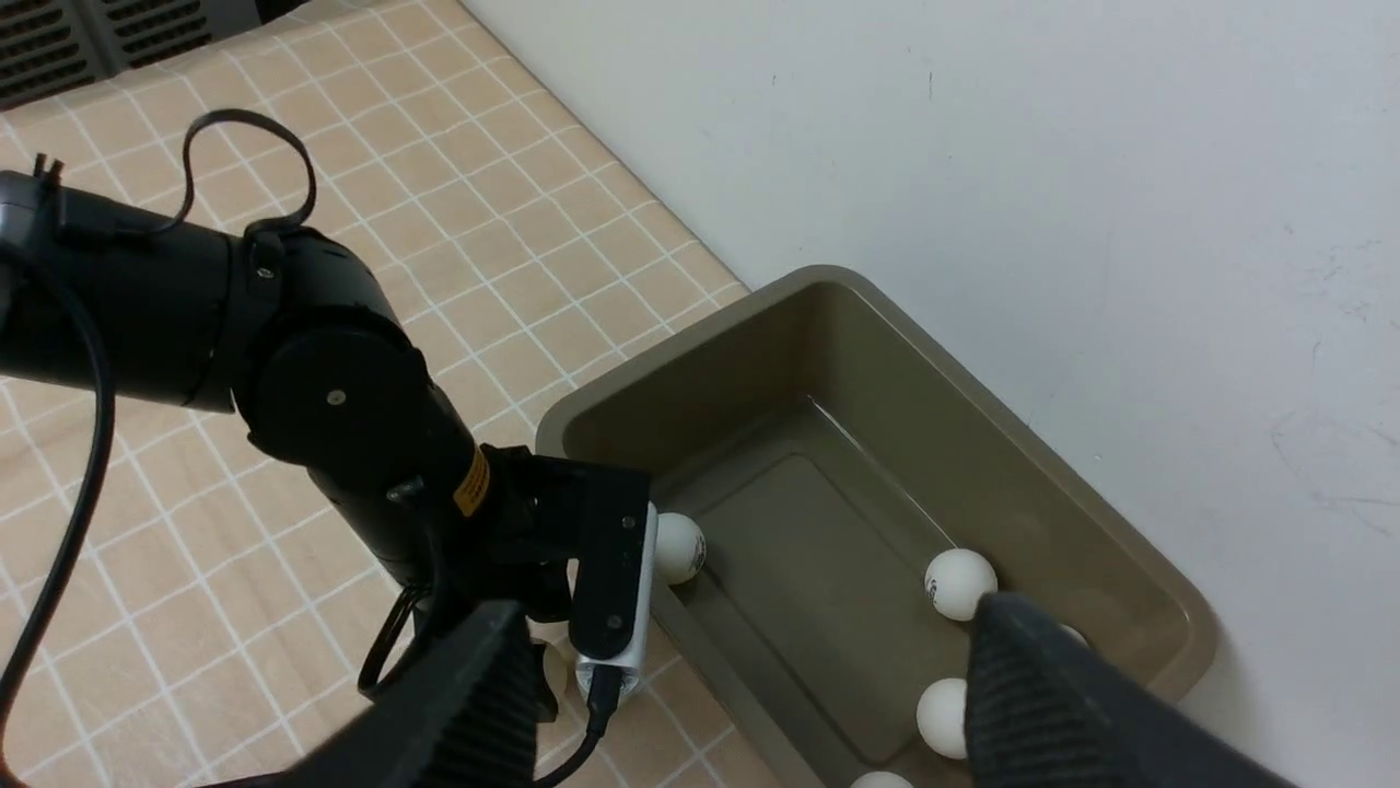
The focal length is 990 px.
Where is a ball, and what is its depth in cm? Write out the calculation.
Position in the image: (959, 576)
Edge pixels: (935, 608), (980, 556)
Span in pixels = √((980 − 935)² + (608 − 556)²) = 69 px
Physical span ≈ 3.9 cm
Distance = focal length × physical span ÷ span in pixels = 990 × 3.9 ÷ 69 = 56.0 cm
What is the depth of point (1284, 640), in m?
0.481
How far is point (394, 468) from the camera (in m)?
0.340
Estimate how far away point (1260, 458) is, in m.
0.441
